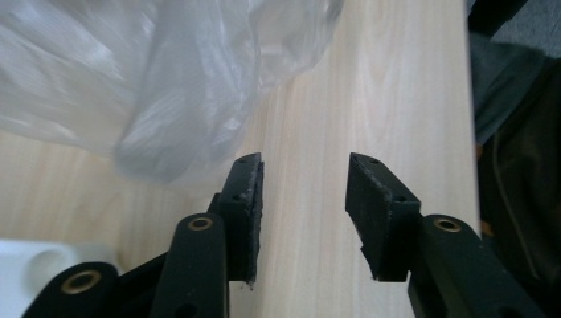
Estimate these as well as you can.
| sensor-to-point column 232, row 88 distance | 19.8 centimetres |
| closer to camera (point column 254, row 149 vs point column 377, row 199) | Point column 377, row 199 |
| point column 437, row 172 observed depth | 19.5 centimetres |
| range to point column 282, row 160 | 19.1 centimetres |
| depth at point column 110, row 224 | 17.7 centimetres |
